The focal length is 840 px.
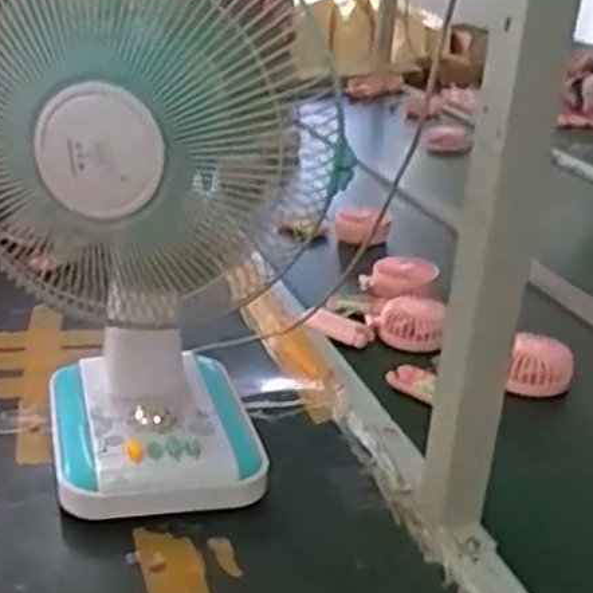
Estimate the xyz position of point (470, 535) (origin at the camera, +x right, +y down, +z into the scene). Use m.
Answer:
(0.148, 0.211, 0.769)

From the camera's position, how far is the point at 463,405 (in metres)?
0.760

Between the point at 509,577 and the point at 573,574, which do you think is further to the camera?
the point at 573,574

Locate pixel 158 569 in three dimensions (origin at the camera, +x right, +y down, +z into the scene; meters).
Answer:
(-0.118, 0.233, 0.699)

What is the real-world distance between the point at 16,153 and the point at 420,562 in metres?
0.496

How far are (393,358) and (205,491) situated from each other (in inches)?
15.00

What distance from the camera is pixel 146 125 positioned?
0.586 m

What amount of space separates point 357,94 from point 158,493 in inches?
63.88

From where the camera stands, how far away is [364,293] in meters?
1.182

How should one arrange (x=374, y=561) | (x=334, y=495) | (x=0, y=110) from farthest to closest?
(x=334, y=495) > (x=374, y=561) > (x=0, y=110)

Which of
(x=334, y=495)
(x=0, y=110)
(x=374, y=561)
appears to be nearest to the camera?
(x=0, y=110)

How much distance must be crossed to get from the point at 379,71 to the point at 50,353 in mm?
1410

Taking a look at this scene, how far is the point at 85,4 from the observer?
2.097 ft

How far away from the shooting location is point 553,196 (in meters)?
1.846

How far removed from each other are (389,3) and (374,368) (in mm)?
1524

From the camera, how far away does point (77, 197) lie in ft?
2.023

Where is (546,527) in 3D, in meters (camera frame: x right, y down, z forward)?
(0.246, 0.235, 0.899)

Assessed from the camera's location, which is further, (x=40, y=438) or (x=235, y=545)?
(x=40, y=438)

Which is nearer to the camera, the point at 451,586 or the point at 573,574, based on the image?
the point at 451,586

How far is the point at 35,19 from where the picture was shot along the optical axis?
0.639m

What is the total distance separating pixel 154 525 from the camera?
753 millimetres

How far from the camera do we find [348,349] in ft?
3.514

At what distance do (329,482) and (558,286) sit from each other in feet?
1.528
